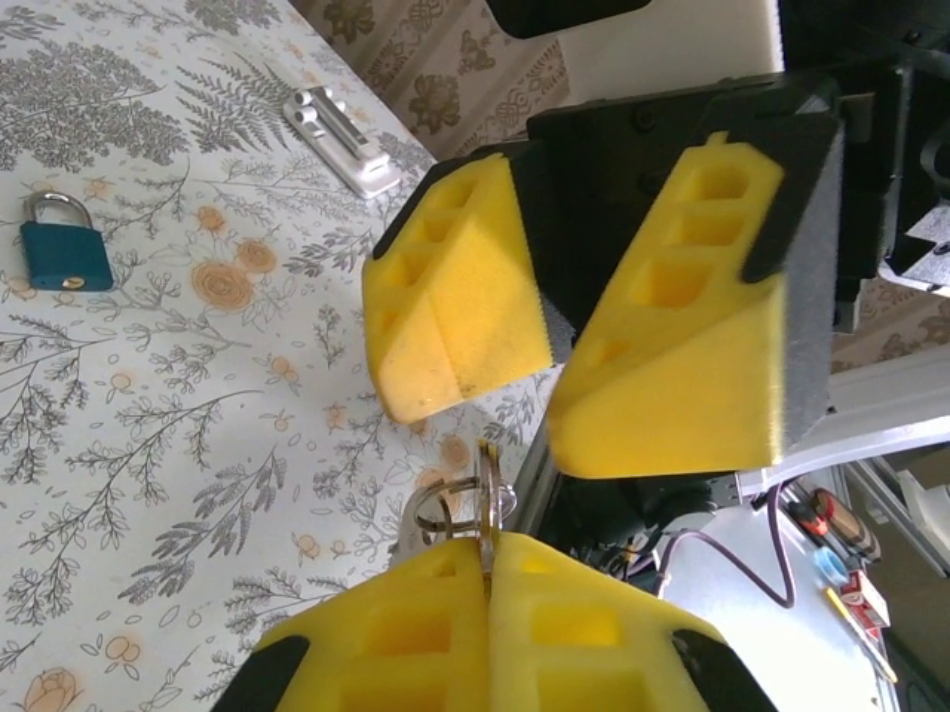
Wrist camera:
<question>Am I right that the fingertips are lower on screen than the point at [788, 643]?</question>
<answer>no</answer>
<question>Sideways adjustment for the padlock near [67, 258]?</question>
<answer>0.223 m left</answer>
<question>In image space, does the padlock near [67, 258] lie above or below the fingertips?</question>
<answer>above</answer>
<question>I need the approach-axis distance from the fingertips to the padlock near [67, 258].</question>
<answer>around 0.228 m</answer>
